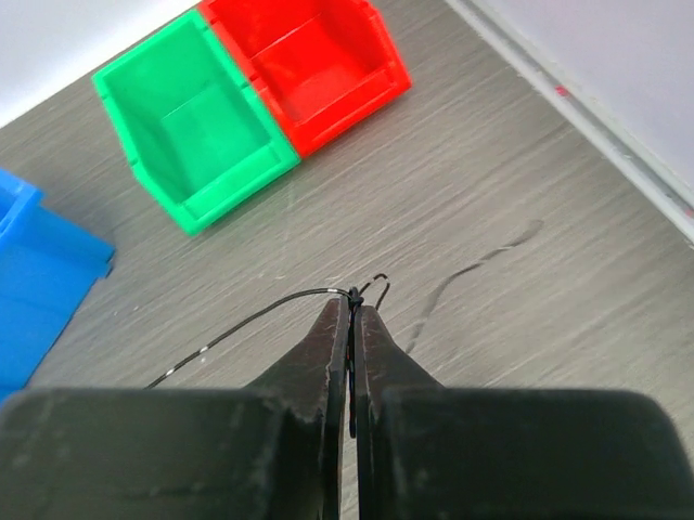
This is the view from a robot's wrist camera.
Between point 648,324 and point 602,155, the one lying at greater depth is point 602,155.
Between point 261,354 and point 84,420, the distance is 36.8 centimetres.
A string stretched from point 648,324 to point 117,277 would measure 45.6 centimetres.
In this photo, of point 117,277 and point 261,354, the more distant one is point 117,277.
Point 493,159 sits 39.9 centimetres from the camera.
